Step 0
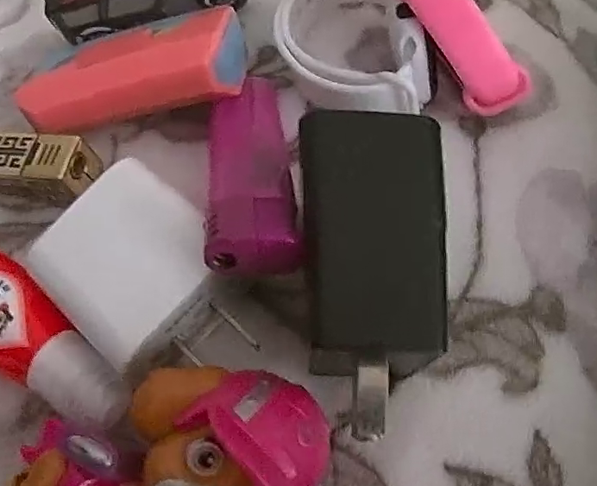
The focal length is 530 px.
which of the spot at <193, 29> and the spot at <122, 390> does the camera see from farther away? spot at <193, 29>
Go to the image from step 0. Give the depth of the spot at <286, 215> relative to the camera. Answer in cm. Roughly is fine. 11
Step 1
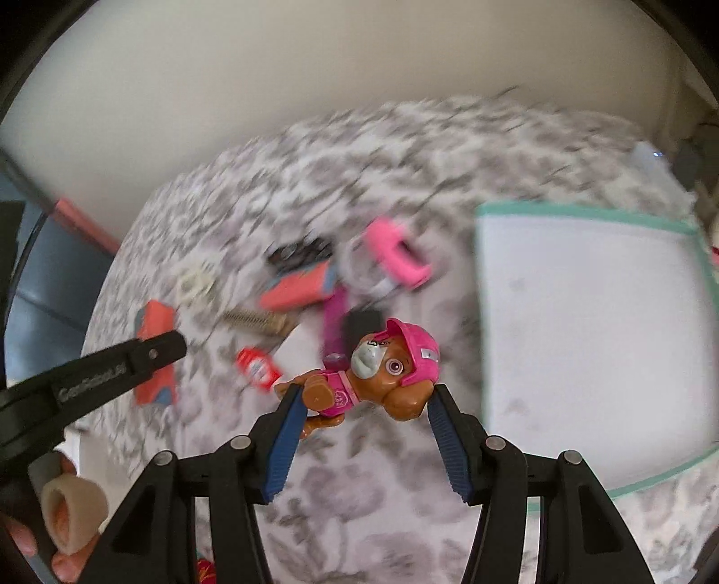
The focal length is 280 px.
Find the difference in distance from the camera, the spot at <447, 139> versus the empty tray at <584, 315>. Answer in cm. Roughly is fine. 12
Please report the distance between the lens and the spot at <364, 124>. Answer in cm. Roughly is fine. 36
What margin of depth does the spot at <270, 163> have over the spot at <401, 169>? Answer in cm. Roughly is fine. 11
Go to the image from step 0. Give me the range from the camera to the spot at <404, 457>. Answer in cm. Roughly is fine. 12
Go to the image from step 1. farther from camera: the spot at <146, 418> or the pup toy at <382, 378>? spot at <146, 418>
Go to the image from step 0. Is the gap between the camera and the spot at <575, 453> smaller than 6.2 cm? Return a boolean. False
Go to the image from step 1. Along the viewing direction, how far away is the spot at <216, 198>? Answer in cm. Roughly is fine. 42
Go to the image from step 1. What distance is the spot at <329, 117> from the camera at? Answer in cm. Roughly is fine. 40
